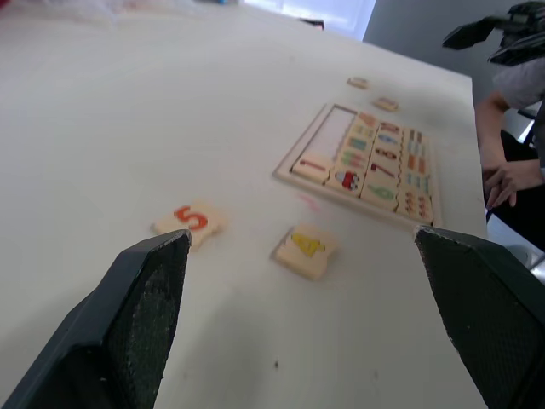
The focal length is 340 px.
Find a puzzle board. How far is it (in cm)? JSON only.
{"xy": [370, 164], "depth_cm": 29.4}
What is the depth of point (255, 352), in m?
0.141
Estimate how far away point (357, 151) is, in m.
0.309
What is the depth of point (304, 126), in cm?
33.2
